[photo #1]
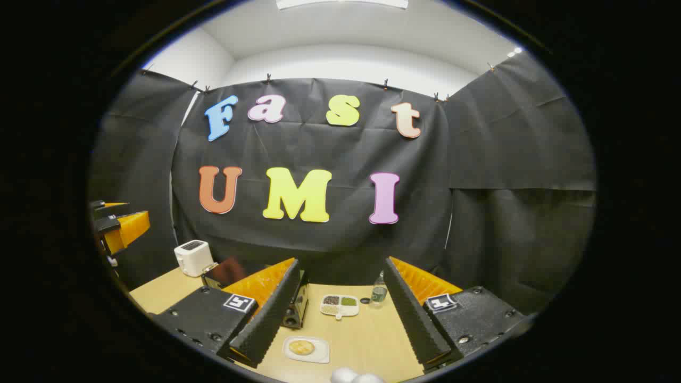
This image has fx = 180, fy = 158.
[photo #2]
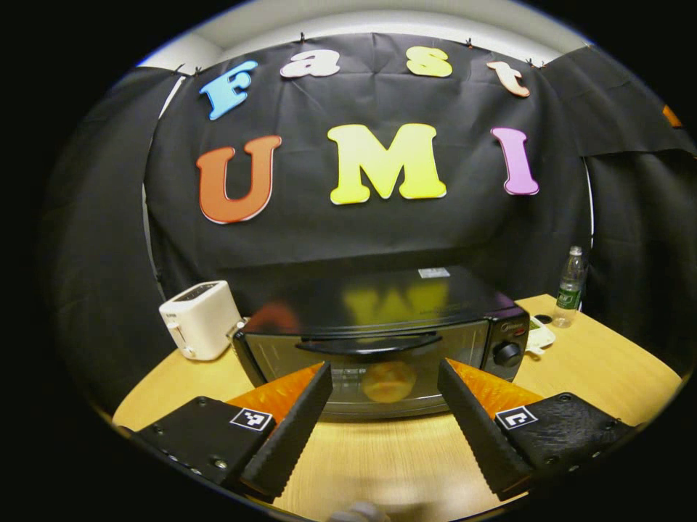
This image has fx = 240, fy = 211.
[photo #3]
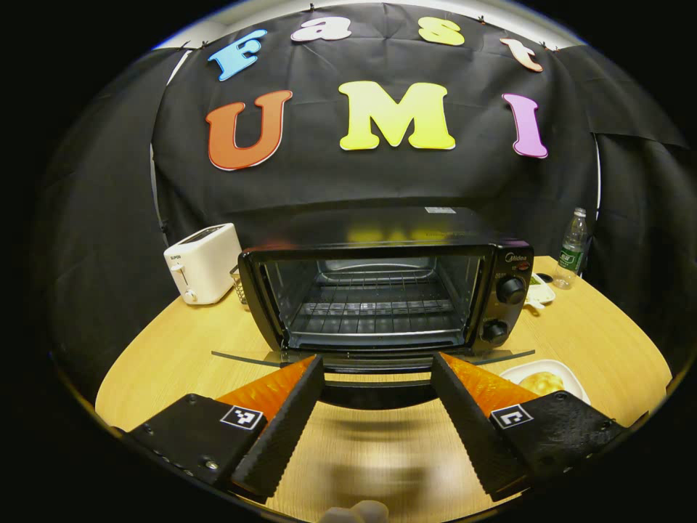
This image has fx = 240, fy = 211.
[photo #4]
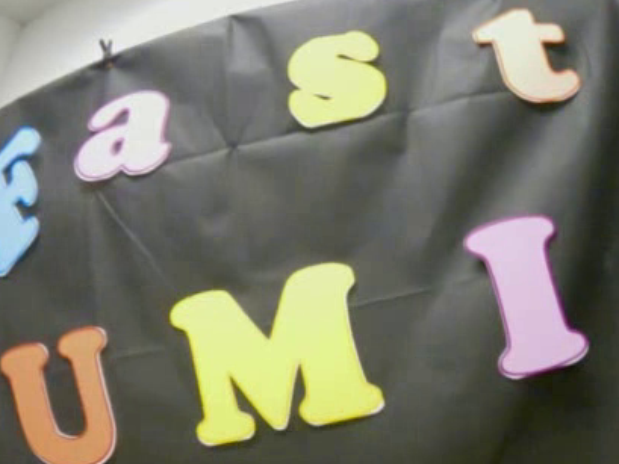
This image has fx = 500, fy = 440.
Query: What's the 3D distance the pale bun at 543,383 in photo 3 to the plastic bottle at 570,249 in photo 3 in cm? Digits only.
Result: 35
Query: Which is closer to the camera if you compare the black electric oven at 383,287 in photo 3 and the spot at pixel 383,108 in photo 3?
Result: black electric oven at 383,287 in photo 3
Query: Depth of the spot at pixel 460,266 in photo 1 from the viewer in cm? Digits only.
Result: 72
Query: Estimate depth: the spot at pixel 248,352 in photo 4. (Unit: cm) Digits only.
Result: 88
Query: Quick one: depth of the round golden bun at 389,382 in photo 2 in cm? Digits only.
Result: 21
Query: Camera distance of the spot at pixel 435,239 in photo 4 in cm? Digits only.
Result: 90
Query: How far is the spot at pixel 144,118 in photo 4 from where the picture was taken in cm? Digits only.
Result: 110
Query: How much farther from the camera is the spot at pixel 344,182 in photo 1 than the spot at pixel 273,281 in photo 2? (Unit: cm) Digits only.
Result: 33
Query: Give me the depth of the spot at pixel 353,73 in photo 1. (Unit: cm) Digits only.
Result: 107
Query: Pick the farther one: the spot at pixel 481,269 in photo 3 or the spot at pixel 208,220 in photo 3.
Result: spot at pixel 208,220 in photo 3
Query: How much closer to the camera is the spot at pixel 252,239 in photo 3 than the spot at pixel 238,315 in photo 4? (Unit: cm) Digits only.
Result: 26
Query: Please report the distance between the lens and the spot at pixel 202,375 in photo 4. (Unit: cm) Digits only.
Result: 87
